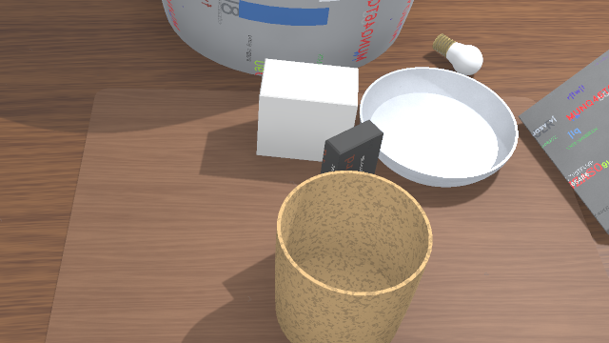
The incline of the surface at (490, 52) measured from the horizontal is 0°.
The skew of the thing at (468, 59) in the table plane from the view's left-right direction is 47°.
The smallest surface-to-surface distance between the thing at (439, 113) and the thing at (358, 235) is 64 millimeters.
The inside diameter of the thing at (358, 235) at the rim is 71 millimeters.
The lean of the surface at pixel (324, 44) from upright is 9°.
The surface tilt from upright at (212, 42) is 10°.
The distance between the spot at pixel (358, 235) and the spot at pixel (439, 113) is 144 millimeters.
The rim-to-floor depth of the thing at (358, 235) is 68 millimeters.
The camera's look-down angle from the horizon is 48°.
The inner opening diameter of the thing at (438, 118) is 103 millimeters.
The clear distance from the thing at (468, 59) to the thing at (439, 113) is 20 millimeters.
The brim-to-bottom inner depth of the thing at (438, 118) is 17 millimeters.
